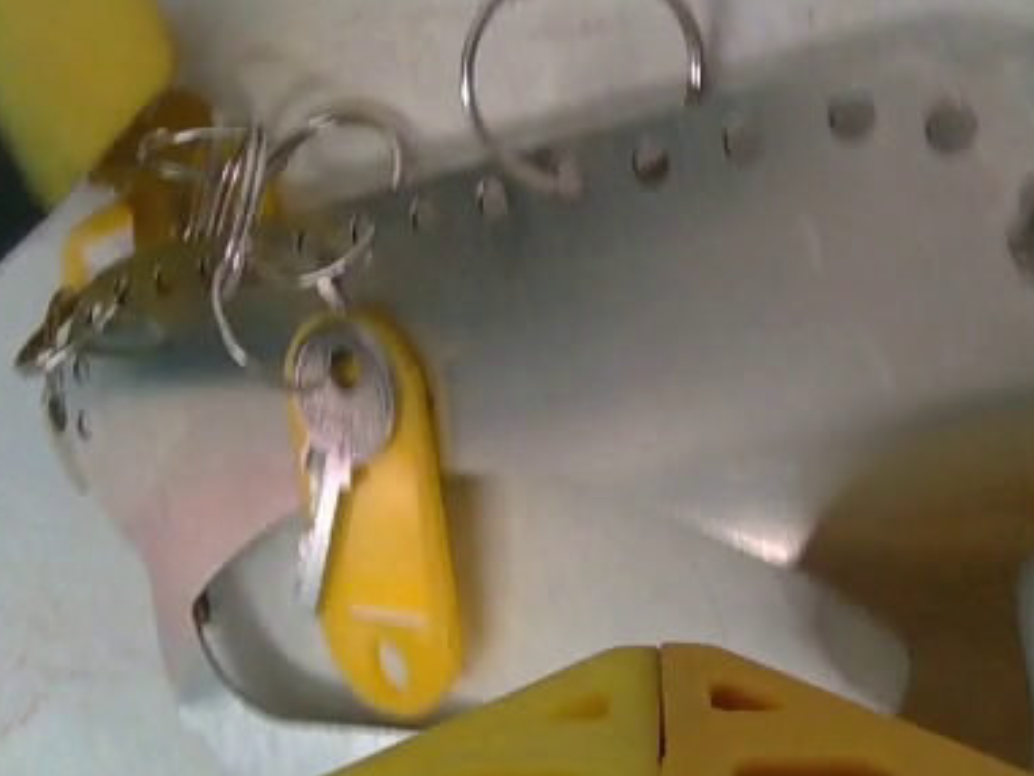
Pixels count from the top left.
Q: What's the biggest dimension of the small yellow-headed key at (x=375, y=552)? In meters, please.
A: 0.050
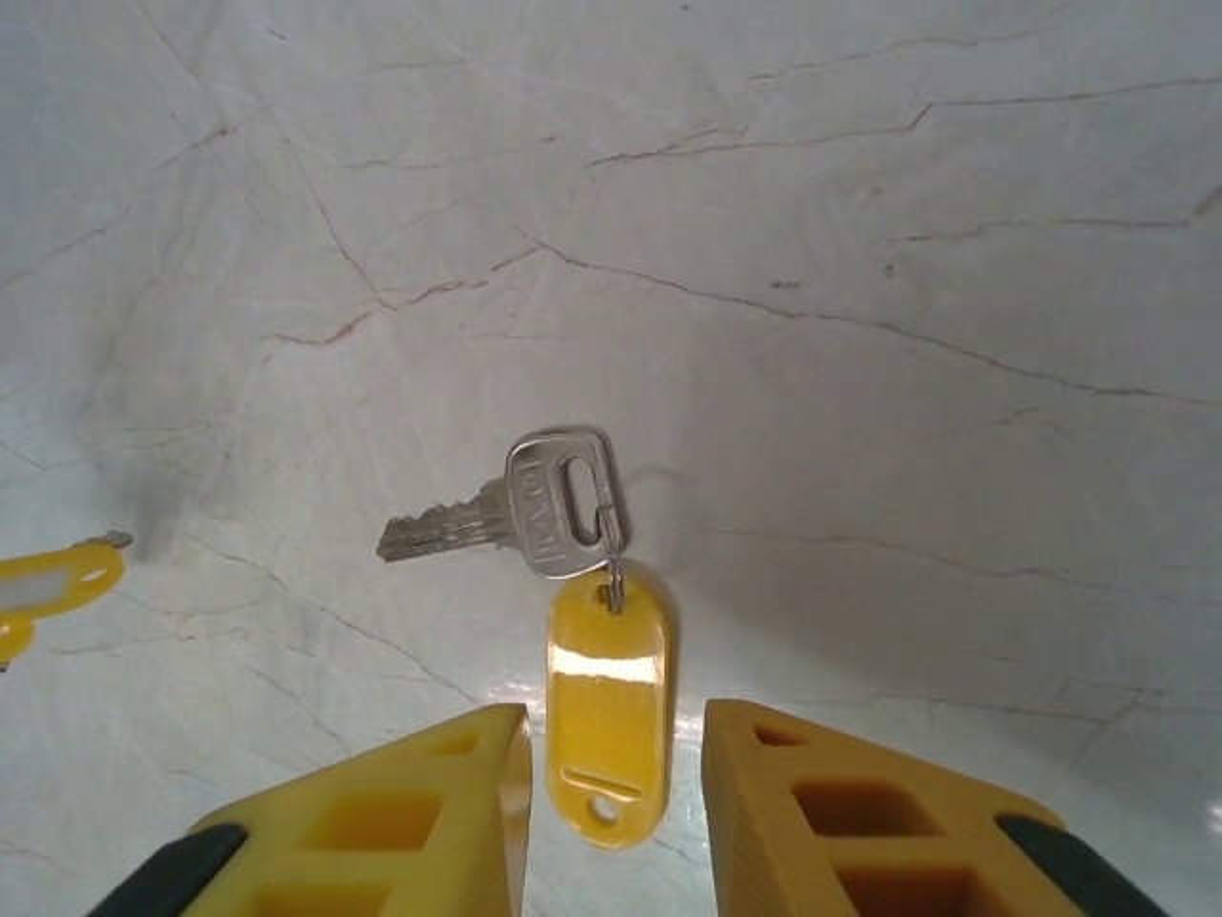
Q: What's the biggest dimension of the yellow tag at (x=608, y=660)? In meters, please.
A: 0.042
